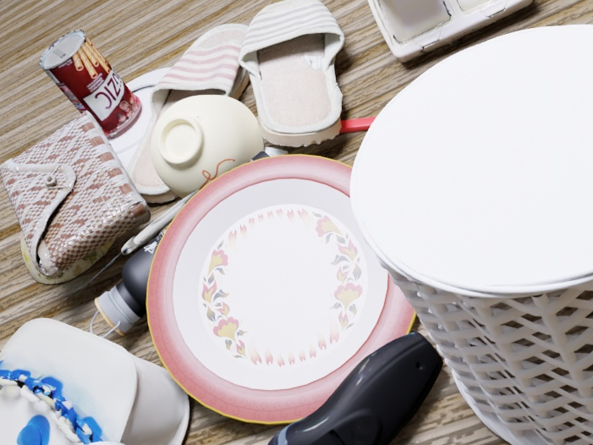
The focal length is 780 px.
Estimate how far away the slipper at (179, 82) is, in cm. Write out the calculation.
Edges: (242, 23), (137, 190)
True size parallel to the image plane ~ 22.9 cm
Size in pixels = sqrt((242 - 137)**2 + (190 - 23)**2) = 197 px
Distance = focal length * true size / size in pixels = 780 * 22.9 / 197 = 90.7 cm
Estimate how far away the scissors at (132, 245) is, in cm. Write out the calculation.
Edges: (81, 287), (197, 191)
True size parallel to the image plane ~ 14.5 cm
Size in pixels = sqrt((197 - 81)**2 + (287 - 191)**2) = 151 px
Distance = focal length * true size / size in pixels = 780 * 14.5 / 151 = 74.9 cm
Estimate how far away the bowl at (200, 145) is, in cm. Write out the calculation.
Edges: (153, 166), (253, 113)
True size parallel to the image plane ~ 11.2 cm
Size in pixels = sqrt((253 - 153)**2 + (166 - 113)**2) = 113 px
Distance = focal length * true size / size in pixels = 780 * 11.2 / 113 = 77.3 cm
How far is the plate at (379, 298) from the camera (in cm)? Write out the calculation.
Edges: (216, 179), (318, 407)
True size parallel to the image plane ~ 20.6 cm
Size in pixels = sqrt((318 - 216)**2 + (407 - 179)**2) = 250 px
Distance = focal length * true size / size in pixels = 780 * 20.6 / 250 = 64.3 cm
